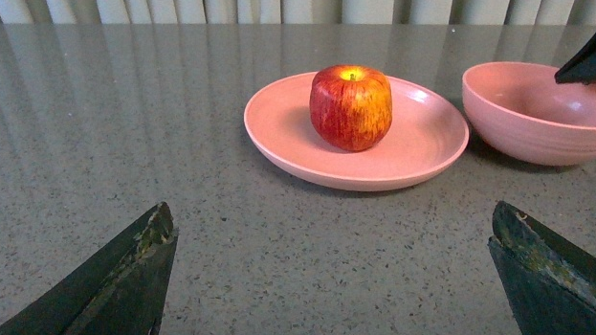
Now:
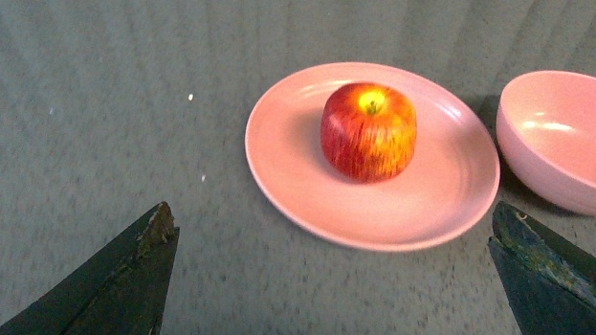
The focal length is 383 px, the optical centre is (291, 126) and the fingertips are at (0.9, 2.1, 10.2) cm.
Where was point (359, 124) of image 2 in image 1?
[341, 86]
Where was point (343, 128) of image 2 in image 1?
[328, 91]
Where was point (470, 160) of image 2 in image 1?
[444, 133]
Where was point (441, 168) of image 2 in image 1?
[419, 141]
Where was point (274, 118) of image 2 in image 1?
[269, 110]
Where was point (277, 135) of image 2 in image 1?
[273, 122]
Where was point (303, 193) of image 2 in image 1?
[297, 154]
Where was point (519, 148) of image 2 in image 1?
[483, 107]
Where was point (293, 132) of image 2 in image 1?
[287, 122]
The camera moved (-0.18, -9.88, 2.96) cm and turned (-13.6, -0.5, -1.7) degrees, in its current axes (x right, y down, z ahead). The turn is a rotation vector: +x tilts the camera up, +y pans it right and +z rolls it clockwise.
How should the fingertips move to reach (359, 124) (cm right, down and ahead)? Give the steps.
Same point in image 1: (341, 86)
Lens distortion: small
Corrected for the turn = (341, 86) rotated by (13.6, 0.5, 1.7) degrees = (350, -9)
Parallax in y = -9 - 124 = -133 px
Pixels from centre = -9 - 126 = -135 px
Depth = (focal length · move down - pixels from centre · move ahead) / parallax = (383 · (-9.88) - (-135) · 2.96) / (-133) = (-3784.04 - (-399.6)) / (-133) = -3384.44 / (-133) = 25.4 cm
Right of the camera = (x - centre x) · depth / focal length = (359 - 291) · 25.4 / 383 = 4.5 cm
Down from the camera = (y - centre y) · depth / focal length = (124 - 126) · 25.4 / 383 = -0.1 cm
From the fingertips = (right, down, depth) - fingertips = (4.5, -0.1, 25.4) - (0.9, 2.1, 10.2) = (3.6, -2.2, 15.2) cm
Would closing now pinch that exact spot? no
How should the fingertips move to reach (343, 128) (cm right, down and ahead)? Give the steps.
Same point in image 1: (328, 91)
Lens distortion: small
Corrected for the turn = (328, 91) rotated by (13.6, 0.5, 1.7) degrees = (336, -3)
Parallax in y = -3 - 128 = -131 px
Pixels from centre = -3 - 126 = -129 px
Depth = (focal length · move down - pixels from centre · move ahead) / parallax = (383 · (-9.88) - (-129) · 2.96) / (-131) = (-3784.04 - (-381.84)) / (-131) = -3402.2 / (-131) = 26.0 cm
Right of the camera = (x - centre x) · depth / focal length = (343 - 291) · 26.0 / 383 = 3.5 cm
Down from the camera = (y - centre y) · depth / focal length = (128 - 126) · 26.0 / 383 = 0.1 cm
From the fingertips = (right, down, depth) - fingertips = (3.5, 0.1, 26.0) - (0.9, 2.1, 10.2) = (2.6, -2.0, 15.8) cm
Would closing now pinch that exact spot? no
